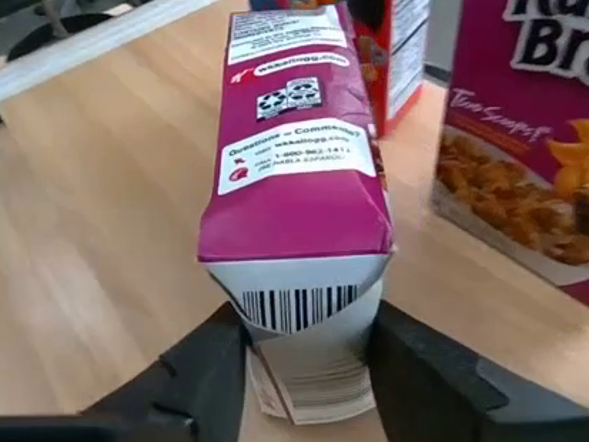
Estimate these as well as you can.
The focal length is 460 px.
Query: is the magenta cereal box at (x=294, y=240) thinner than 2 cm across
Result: nope
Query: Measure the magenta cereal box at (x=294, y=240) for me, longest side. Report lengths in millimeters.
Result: 112 mm
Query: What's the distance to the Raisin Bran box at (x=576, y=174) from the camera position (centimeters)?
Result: 12.9 cm
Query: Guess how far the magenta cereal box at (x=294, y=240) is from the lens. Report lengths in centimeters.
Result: 7.8 cm
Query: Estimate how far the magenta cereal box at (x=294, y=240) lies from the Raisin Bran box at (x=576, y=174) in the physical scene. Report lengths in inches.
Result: 3.9 in
